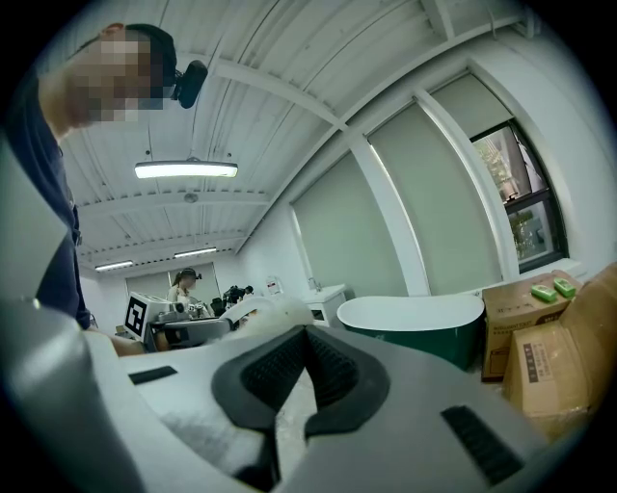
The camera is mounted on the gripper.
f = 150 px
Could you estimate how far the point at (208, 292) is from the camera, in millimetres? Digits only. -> 3961
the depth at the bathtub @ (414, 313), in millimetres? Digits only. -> 1187
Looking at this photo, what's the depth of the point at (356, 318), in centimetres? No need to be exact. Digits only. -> 141
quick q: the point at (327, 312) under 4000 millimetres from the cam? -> yes
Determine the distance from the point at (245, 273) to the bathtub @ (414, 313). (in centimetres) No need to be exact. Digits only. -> 493
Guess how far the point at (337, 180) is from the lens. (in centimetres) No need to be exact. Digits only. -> 194
